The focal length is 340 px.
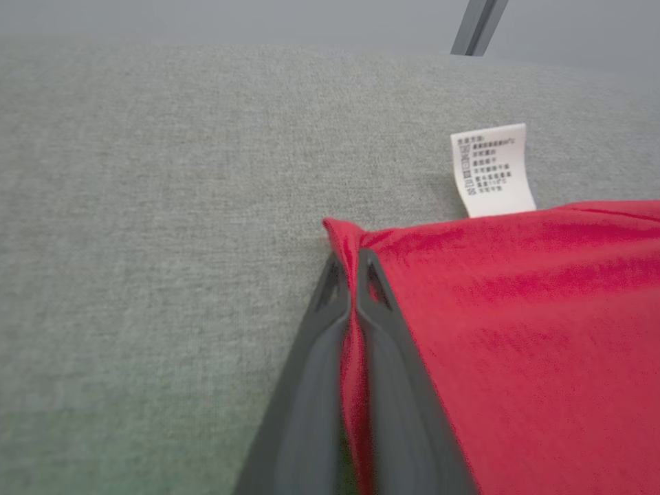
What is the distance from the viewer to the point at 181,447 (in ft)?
0.250

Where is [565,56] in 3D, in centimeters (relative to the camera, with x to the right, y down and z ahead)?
(39.8, -32.6, 51.8)

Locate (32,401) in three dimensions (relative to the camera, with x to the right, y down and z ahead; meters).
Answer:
(-0.067, 0.035, 0.080)

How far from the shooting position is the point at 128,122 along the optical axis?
140 mm

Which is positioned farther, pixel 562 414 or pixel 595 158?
pixel 595 158

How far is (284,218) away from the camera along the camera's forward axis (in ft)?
0.374

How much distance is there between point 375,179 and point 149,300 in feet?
0.276

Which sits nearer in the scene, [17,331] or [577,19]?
[17,331]

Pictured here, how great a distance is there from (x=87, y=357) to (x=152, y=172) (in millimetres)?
66

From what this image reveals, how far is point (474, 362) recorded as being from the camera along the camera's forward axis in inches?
3.48

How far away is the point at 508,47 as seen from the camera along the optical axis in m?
0.505

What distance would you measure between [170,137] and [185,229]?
49 millimetres

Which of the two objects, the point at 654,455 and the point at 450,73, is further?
the point at 450,73

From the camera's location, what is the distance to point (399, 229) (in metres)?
0.111

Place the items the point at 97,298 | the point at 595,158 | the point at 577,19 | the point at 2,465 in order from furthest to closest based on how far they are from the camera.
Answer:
the point at 577,19, the point at 595,158, the point at 97,298, the point at 2,465

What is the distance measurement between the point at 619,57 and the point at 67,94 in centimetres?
77.2

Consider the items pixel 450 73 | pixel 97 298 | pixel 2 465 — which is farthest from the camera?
pixel 450 73

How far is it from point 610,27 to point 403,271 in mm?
679

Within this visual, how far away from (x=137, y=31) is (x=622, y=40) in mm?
748

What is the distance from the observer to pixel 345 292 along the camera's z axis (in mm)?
85

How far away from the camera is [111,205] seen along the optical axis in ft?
0.373

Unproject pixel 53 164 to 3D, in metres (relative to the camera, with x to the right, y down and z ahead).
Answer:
(-0.097, -0.029, 0.124)

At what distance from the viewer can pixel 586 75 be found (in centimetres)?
20.7
